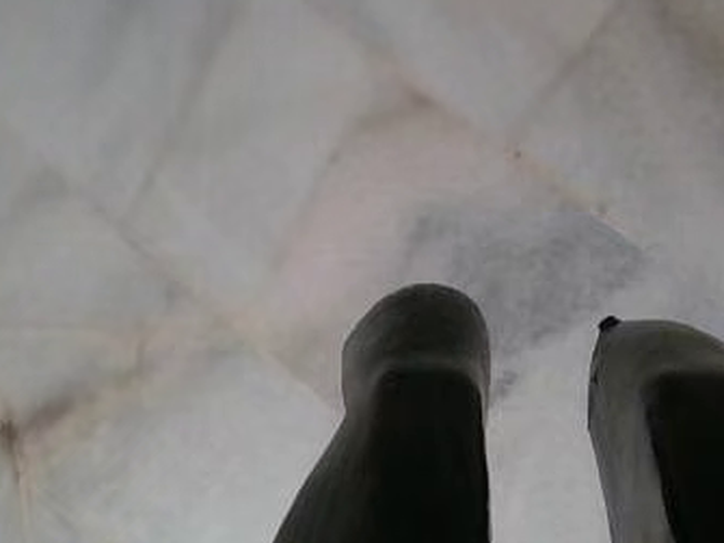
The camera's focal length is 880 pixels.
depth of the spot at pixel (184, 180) 80.4cm.
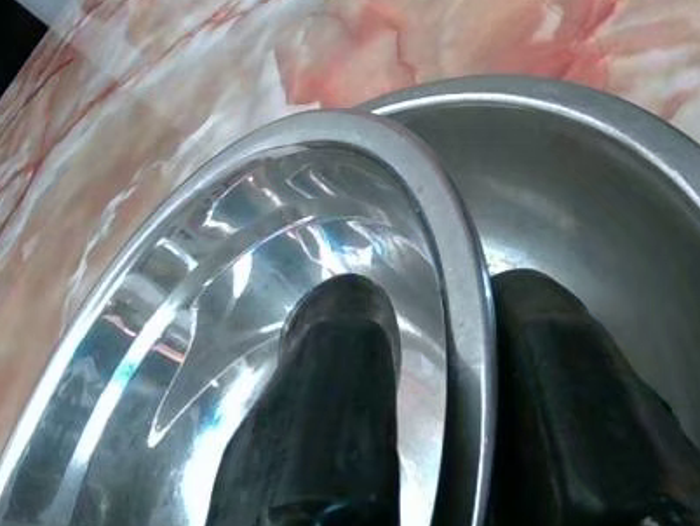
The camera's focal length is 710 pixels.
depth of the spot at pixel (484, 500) 6.8cm.
